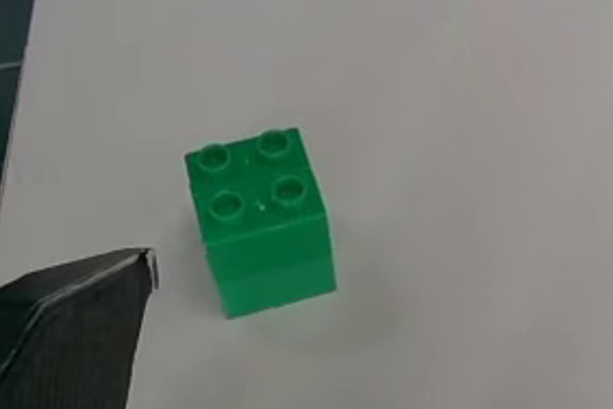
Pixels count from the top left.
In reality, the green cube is 3 cm wide.
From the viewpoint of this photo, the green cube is 19 cm away.
